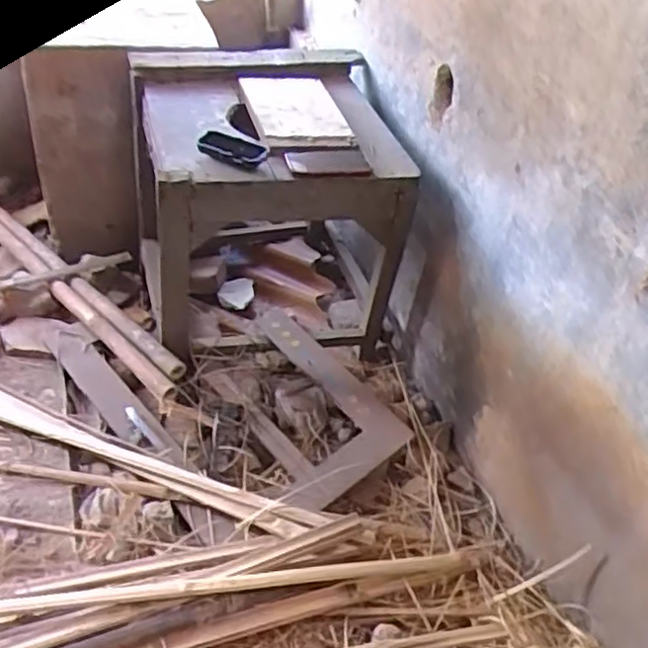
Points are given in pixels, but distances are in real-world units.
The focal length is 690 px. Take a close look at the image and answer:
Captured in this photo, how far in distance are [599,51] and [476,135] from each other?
246 millimetres

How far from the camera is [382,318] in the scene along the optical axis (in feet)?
4.42

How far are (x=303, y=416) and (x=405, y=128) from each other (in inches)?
22.65

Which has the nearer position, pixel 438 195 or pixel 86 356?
pixel 438 195

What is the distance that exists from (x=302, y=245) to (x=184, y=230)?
474 millimetres

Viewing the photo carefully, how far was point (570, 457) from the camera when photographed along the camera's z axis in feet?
3.12

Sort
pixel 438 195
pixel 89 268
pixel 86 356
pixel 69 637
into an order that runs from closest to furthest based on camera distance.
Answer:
1. pixel 69 637
2. pixel 438 195
3. pixel 86 356
4. pixel 89 268

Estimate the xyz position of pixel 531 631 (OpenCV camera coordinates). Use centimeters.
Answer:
(28.9, 42.7, 95.5)

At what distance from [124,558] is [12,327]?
0.57 m

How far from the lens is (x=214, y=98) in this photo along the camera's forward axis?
1273 millimetres

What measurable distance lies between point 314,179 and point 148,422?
502 millimetres

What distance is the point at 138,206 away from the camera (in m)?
1.43

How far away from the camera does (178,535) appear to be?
3.406 feet

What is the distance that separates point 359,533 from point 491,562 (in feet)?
0.68

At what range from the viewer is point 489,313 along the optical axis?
110.5 cm

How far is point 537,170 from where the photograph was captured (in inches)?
36.14

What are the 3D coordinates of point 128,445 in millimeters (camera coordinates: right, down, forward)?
(-323, 202, 1140)

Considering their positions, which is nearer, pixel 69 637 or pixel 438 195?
pixel 69 637

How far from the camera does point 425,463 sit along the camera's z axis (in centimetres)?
117.7

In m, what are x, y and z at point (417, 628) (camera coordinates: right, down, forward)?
(0.129, 0.422, 0.953)

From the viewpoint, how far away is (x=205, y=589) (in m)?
0.94

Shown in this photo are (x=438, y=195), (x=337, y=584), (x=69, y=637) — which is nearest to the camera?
(x=69, y=637)

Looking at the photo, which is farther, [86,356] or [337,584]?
[86,356]
